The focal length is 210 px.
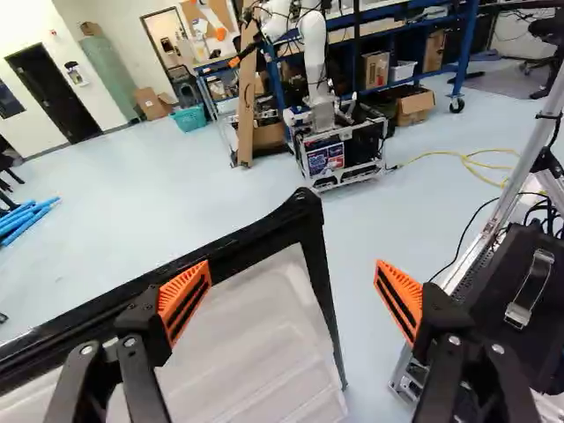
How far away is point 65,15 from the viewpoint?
157.71 inches

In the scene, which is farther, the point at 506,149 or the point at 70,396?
the point at 506,149

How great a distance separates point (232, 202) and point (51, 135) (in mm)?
6665

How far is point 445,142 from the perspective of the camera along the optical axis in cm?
177.7

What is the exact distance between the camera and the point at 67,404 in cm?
7.6

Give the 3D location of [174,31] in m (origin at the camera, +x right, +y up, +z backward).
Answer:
(-2.942, 4.812, -5.259)

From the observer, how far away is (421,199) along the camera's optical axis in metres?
1.332

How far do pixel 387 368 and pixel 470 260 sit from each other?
0.559 meters

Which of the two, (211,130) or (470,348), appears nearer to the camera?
(470,348)

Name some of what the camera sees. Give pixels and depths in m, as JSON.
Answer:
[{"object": "black case", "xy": [515, 304], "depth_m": 0.333}]

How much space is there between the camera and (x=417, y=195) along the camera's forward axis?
1.370 meters

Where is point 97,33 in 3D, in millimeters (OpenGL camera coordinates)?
(-4459, 4319, -4636)

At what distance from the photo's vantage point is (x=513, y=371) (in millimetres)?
87

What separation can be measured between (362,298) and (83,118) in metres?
7.416

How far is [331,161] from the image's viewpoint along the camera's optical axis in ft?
4.628

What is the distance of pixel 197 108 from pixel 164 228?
285.6cm

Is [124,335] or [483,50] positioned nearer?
[124,335]

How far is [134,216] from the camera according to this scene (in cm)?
187.2
